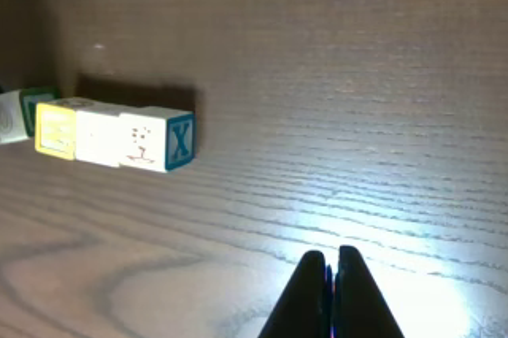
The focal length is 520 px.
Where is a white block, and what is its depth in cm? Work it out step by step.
Pixel: (159, 129)
Endpoints: (123, 139), (194, 139)
Apparent size = 194 − 123 = 71 px
Physical size ≈ 3.9 cm
Depth = focal length × physical size / apparent size = 520 × 3.9 / 71 = 28.6 cm
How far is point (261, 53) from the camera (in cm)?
28.7
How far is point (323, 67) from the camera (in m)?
0.28
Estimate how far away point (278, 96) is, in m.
0.29
